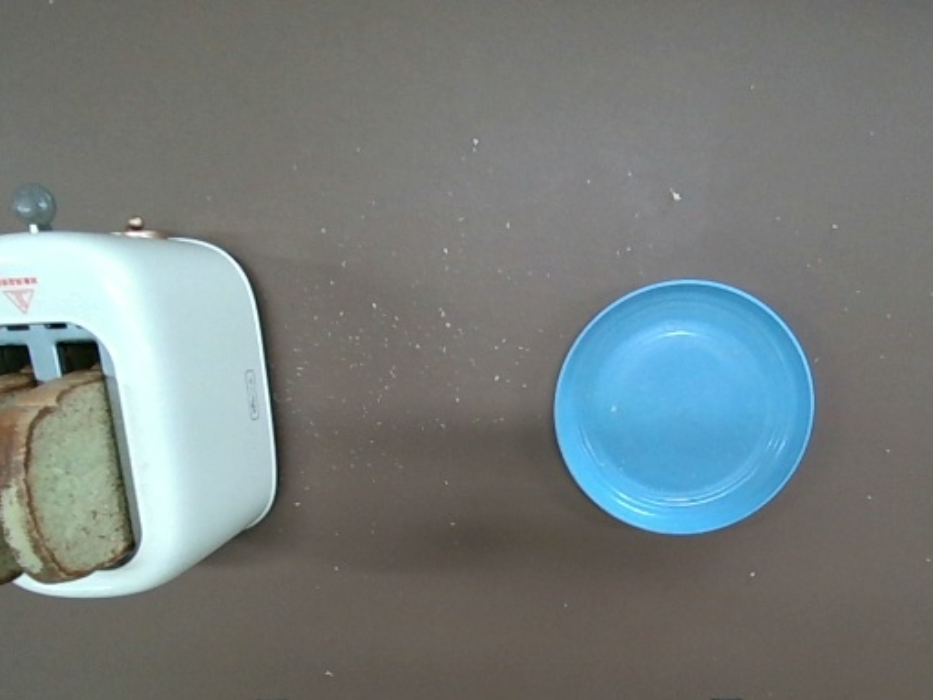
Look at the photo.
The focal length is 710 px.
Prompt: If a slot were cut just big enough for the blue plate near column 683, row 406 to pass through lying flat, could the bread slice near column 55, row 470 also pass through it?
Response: yes

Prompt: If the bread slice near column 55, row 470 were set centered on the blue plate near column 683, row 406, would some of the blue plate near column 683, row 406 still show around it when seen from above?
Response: yes

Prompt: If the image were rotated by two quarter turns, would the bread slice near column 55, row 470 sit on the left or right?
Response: right

